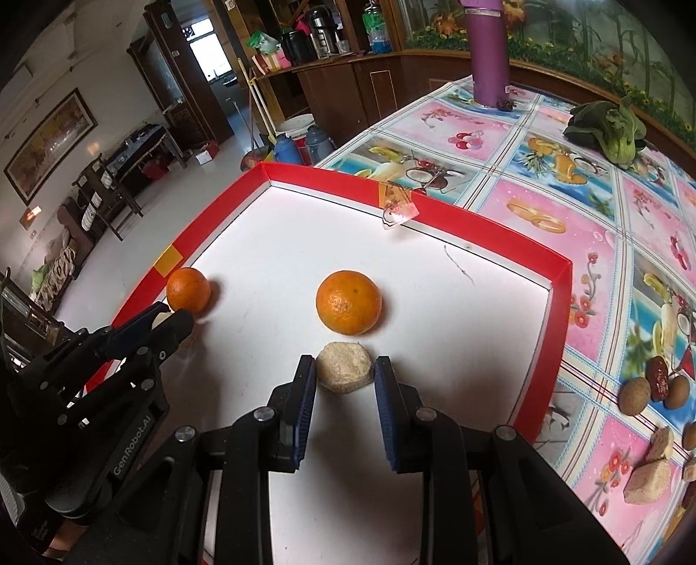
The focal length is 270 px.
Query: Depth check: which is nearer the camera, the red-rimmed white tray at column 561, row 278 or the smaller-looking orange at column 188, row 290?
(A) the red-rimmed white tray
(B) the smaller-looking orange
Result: A
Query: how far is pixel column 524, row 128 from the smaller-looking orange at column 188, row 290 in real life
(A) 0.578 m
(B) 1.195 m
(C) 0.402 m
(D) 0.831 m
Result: C
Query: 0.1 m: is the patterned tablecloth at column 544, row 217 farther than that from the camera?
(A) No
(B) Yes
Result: B
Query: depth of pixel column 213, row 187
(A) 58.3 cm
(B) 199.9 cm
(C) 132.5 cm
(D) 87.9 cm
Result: B
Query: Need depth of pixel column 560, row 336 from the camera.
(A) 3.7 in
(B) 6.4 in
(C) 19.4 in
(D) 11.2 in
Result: A
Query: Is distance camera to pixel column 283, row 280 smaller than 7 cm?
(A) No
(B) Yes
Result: A
